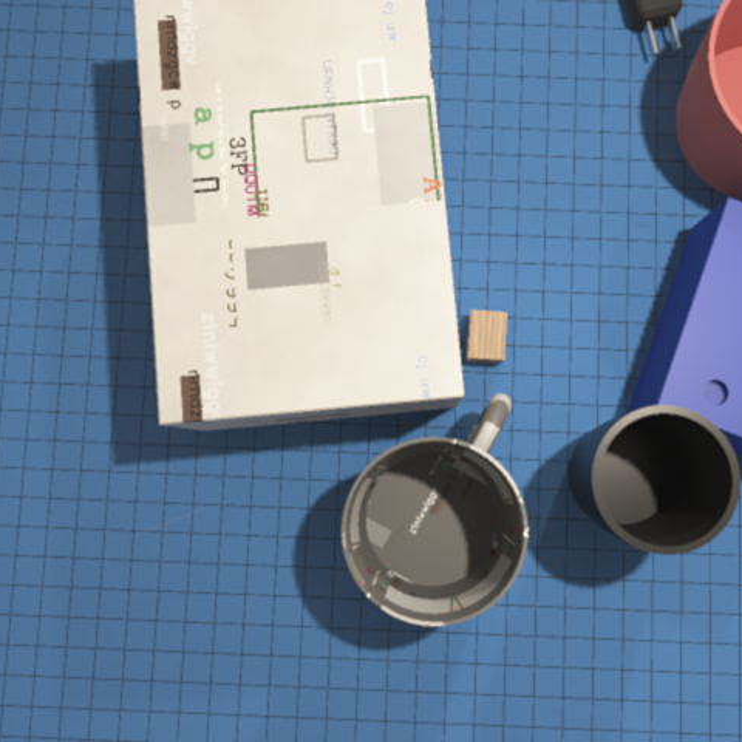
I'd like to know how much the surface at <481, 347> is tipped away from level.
0 deg

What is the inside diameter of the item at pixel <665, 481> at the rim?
2.2 inches

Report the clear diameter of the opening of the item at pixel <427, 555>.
3.1 inches

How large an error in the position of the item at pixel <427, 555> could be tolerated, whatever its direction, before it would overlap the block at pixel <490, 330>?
1.0 inches

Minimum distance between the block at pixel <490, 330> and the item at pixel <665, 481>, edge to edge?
2.2 inches

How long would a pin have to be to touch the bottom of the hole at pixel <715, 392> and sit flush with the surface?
0.2 inches

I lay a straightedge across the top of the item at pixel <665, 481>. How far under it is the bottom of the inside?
2.9 inches

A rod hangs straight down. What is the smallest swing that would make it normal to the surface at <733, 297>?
0 deg

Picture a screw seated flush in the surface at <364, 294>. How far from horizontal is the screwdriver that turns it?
90 deg

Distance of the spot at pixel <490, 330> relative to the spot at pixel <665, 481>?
4.7 inches

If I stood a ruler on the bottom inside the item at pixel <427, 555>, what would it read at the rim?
2.6 inches

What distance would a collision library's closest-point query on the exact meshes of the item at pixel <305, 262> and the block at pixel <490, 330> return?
0.3 inches

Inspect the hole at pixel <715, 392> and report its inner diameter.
0.5 inches

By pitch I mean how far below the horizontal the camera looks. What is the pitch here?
83 deg

